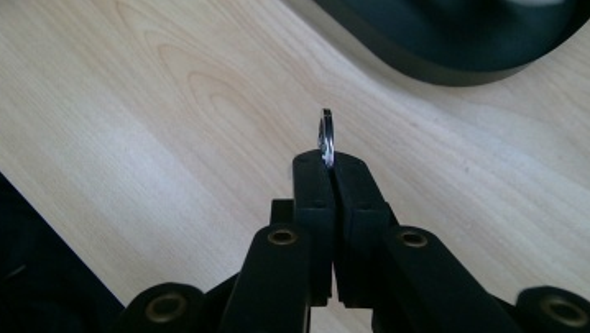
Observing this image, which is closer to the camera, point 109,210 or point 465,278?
point 465,278

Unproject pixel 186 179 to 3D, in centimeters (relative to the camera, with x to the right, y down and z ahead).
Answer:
(-7.1, 0.9, 23.3)

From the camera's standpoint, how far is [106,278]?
23.0 centimetres

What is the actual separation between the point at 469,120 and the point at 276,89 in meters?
0.12

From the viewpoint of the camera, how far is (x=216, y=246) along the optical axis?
0.746 feet

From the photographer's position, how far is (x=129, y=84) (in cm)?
24.3

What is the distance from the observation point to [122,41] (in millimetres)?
246

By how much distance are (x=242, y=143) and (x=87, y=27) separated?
13.9cm

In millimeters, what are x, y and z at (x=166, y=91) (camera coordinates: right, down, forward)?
(-86, -51, 240)

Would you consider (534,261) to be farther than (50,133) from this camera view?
No

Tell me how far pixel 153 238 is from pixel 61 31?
16.0 centimetres

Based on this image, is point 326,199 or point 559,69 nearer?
point 326,199

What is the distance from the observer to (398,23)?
0.23 metres

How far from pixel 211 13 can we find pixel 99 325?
0.26 metres

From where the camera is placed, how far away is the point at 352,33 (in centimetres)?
23.0

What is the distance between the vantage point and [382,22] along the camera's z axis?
232 millimetres

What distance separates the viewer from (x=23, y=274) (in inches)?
11.51
